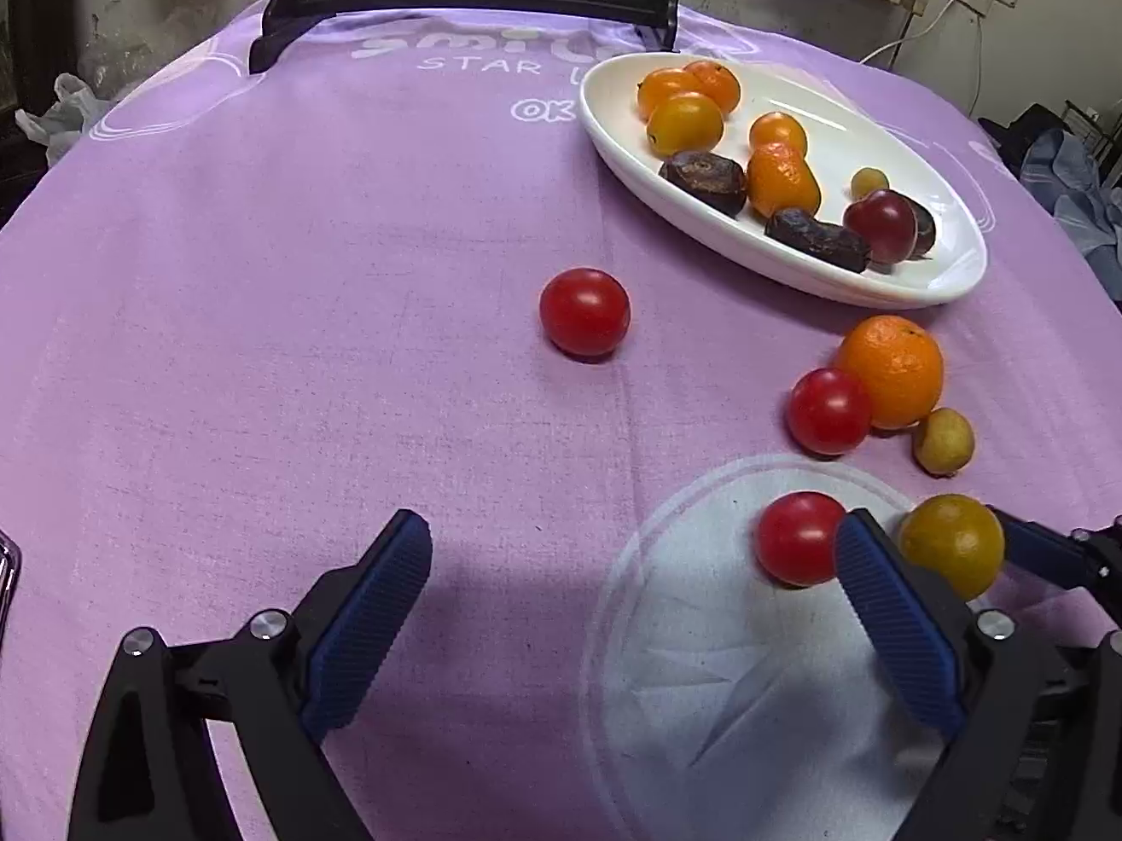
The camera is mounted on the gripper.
Operator: What does the red tomato at (x=584, y=307) measure across? Tell me briefly.
Robot: About 3.0 centimeters, judging by the image.
Operator: Estimate how far the white plate at (x=845, y=141) lies from the red tomato at (x=584, y=307) in the physical scene. Tell me briefly.
Robot: About 28.9 centimeters apart.
Operator: Which is the closer of the two, the red tomato at (x=584, y=307) or the white plate at (x=845, y=141)? Tell me briefly.
Robot: Should be the red tomato.
